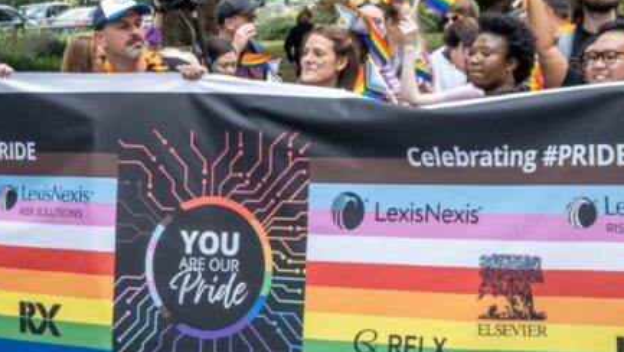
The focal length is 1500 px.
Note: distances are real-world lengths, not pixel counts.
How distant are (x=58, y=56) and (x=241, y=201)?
25.6 metres

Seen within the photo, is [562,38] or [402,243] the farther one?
[562,38]

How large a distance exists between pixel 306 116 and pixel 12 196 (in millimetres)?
1405

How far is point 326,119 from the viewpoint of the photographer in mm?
5601

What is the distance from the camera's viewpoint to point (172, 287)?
5.81m

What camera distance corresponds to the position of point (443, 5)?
28.2 ft

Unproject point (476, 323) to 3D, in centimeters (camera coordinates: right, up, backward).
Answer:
(58, -52, -532)

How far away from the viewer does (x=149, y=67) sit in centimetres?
703

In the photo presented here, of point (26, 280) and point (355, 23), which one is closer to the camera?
point (26, 280)

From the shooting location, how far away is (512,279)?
529 cm

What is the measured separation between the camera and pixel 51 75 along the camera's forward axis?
242 inches

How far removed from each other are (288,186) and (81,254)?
950 millimetres

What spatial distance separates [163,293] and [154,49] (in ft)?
8.69

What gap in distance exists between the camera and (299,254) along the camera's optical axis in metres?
5.64

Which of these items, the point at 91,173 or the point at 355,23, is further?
the point at 355,23

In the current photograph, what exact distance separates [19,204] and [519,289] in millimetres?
2172

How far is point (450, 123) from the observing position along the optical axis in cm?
540

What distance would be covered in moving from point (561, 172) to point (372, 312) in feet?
2.85

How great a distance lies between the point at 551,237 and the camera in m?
5.23

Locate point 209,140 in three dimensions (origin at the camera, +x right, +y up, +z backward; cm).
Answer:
(-40, 14, -578)

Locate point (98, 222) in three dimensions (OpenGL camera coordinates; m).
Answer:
(-0.85, -0.19, -5.99)
